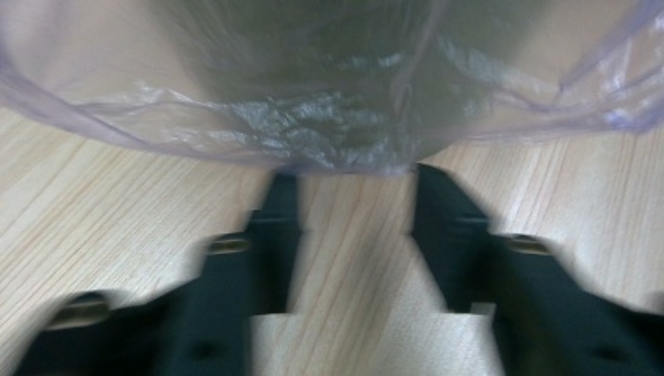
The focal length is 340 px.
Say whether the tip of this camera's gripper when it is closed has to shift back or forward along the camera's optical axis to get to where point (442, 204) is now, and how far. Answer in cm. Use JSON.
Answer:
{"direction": "back", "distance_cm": 3.0}

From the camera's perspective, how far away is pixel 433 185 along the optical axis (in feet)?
0.301

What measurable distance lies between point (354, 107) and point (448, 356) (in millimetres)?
113

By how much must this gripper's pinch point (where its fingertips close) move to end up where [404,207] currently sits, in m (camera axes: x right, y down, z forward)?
(0.022, 0.001, 0.033)

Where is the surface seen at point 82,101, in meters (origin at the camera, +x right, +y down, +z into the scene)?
(-0.137, -0.048, 0.184)

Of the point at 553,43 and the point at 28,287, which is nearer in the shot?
the point at 28,287

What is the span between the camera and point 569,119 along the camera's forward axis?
0.543 ft

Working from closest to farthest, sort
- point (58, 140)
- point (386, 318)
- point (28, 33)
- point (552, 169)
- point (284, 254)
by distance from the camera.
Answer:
1. point (284, 254)
2. point (386, 318)
3. point (552, 169)
4. point (58, 140)
5. point (28, 33)

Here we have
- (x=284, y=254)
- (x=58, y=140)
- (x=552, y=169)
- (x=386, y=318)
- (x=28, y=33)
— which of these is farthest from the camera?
(x=28, y=33)

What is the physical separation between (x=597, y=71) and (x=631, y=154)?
5.5 centimetres

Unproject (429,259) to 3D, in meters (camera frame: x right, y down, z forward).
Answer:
(0.026, 0.019, 0.092)

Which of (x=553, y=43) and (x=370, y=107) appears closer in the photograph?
(x=370, y=107)

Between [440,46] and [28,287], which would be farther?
[440,46]

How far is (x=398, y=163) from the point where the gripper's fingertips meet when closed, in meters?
0.049

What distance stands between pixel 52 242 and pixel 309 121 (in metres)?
0.126

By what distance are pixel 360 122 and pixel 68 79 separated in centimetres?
16.8

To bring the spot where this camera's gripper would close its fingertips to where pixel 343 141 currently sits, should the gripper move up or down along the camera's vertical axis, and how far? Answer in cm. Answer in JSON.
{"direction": "up", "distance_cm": 2.9}

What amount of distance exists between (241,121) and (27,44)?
14.8 cm

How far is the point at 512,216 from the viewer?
0.464ft

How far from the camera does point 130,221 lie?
0.492ft

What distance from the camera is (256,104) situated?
0.561ft

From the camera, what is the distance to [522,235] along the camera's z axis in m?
0.076

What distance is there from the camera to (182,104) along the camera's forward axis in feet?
0.575

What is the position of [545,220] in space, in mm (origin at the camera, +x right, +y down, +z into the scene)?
(89, 13, 140)

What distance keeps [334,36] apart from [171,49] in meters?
0.089

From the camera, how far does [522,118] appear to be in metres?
0.166

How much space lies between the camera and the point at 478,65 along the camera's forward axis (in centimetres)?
17.3
